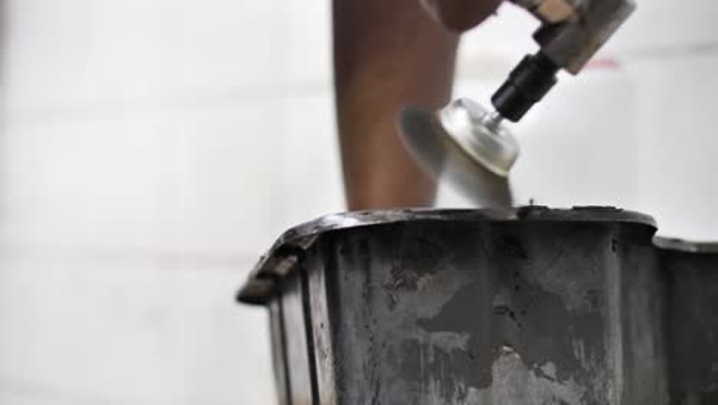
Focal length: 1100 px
- width across the black rubber grip (cm): 2.4
- the black rubber grip length (cm): 4.4
